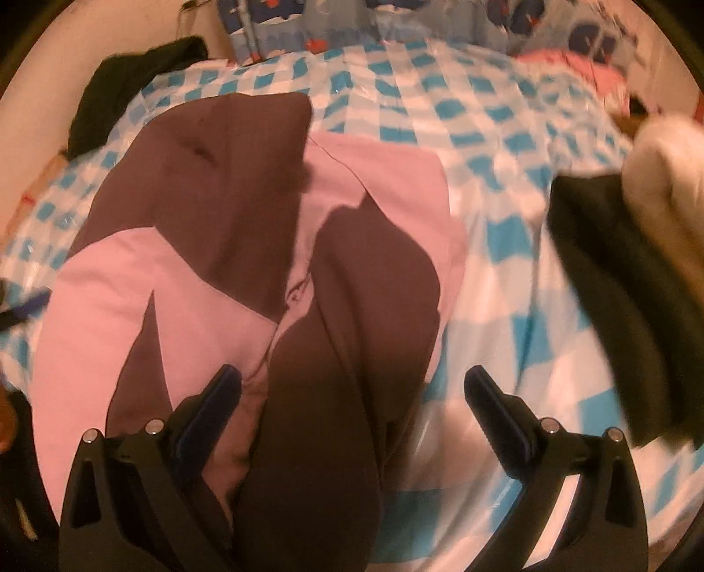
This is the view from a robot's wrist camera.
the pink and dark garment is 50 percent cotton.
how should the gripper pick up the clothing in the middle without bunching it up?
pinch an edge and lift slowly

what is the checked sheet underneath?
the pink and dark brown garment

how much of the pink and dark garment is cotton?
it's 50 percent cotton.

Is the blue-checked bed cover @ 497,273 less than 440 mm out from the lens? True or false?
true

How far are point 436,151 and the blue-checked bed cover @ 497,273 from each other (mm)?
221

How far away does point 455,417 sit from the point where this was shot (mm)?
154

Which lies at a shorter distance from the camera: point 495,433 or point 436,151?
point 495,433

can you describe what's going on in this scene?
a two-tone pink and dark brown piece of clothing is laid out on a bed with a blue and white checked sheet. two black gripper fingers reach in from the bottom of the view, and there are more dark fabrics off to the sides. a patterned bluish fabric is at the far end.

